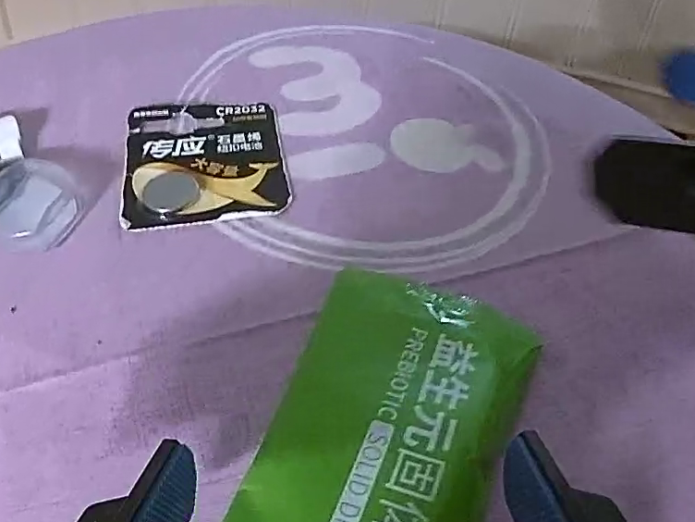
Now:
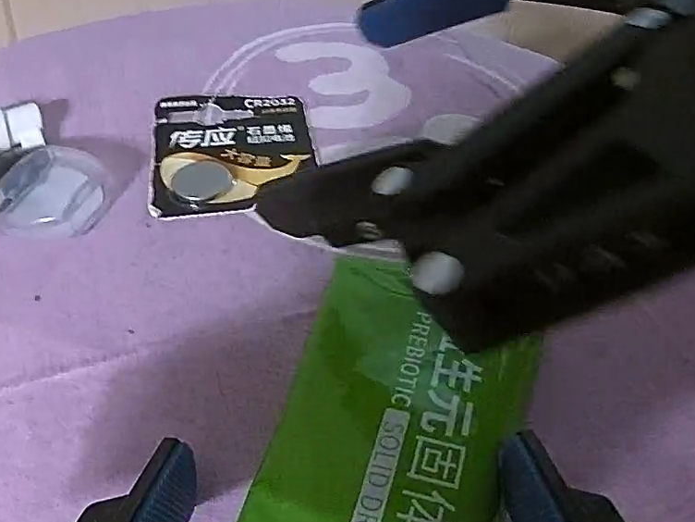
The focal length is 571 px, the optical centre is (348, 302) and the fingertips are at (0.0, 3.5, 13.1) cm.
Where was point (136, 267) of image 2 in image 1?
[107, 279]
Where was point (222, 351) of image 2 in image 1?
[188, 361]
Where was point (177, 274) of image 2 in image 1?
[146, 285]
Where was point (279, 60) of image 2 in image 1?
[252, 66]
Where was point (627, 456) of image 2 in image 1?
[604, 458]
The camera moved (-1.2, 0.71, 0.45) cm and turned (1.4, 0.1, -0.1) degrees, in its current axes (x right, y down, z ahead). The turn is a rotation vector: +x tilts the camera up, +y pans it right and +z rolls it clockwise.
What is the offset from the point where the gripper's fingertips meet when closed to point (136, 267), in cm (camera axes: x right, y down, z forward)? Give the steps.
In image 1: (107, 279)
Lens distortion: too large to triangulate
Depth: about 16.3 cm
Right of the camera: about -6.4 cm
Down from the camera: about -1.0 cm
From the fingertips = (right, down, depth) - fingertips = (-6.4, -1.0, 16.3) - (0.0, 3.5, 13.1) = (-6.4, -4.5, 3.2) cm
Would the fingertips close on that exact spot? no
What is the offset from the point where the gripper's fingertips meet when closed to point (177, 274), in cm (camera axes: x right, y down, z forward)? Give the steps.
In image 1: (146, 285)
Lens distortion: too large to triangulate
Depth: about 16.4 cm
Right of the camera: about -5.1 cm
Down from the camera: about -0.8 cm
From the fingertips = (right, down, depth) - fingertips = (-5.1, -0.8, 16.4) - (0.0, 3.5, 13.1) = (-5.1, -4.3, 3.3) cm
Would the fingertips close on that exact spot? no
